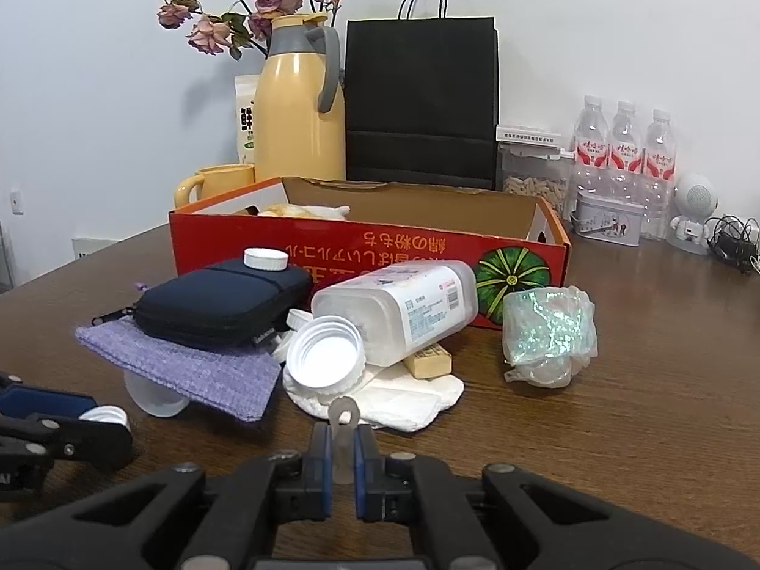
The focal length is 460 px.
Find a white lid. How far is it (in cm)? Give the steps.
Location: (256, 257)
Edges: (244, 256), (287, 261)
Apparent size = sqrt((287 - 244)^2 + (261 - 256)^2) = 43 px
Actual size ≈ 3.0 cm
Depth = focal length * actual size / apparent size = 460 * 3.0 / 43 = 32.1 cm
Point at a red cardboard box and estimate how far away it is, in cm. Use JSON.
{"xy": [515, 243], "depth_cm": 28.9}
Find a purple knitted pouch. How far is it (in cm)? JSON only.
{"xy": [233, 381], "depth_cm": 20.7}
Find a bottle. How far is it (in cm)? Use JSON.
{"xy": [661, 146], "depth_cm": 56.8}
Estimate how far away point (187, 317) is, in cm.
22.1
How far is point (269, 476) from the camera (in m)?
0.088
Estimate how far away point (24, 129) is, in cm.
118.7
